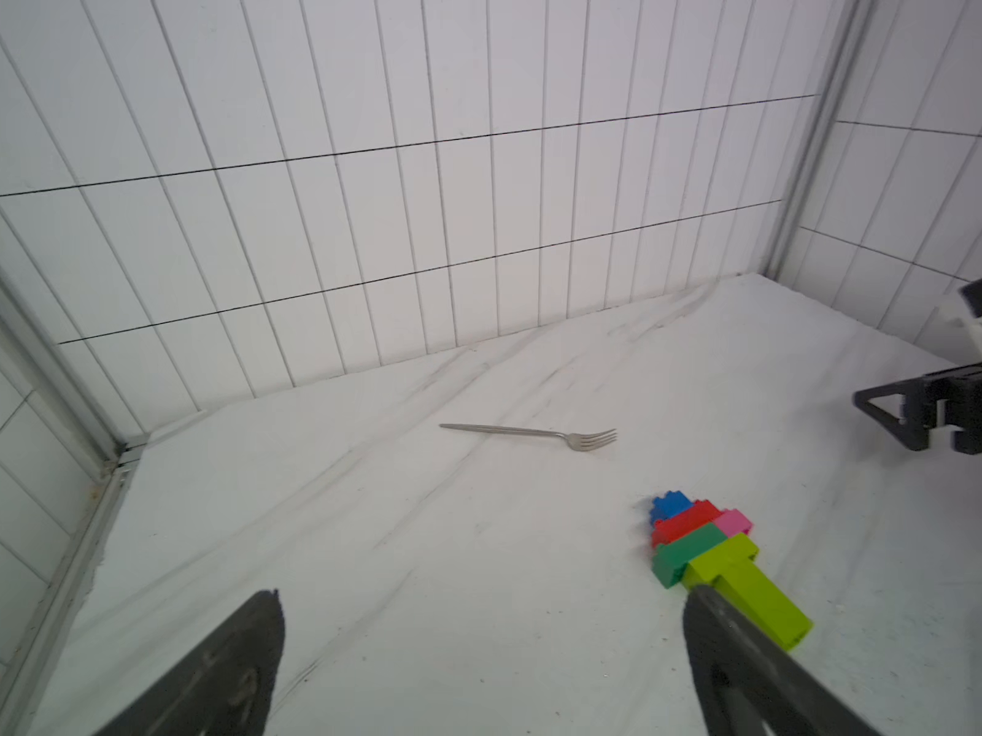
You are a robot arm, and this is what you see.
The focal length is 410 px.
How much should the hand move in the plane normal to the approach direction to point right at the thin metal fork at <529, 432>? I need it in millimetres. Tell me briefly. Go 69 millimetres to the right and 201 millimetres down.
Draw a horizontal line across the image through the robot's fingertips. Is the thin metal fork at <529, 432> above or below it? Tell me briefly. In the image, the thin metal fork at <529, 432> is above the robot's fingertips.
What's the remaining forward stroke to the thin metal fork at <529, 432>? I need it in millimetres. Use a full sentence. In the gripper's forward direction, the gap from the tips to the thin metal fork at <529, 432> measures 352 millimetres.
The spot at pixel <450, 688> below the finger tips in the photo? Yes.
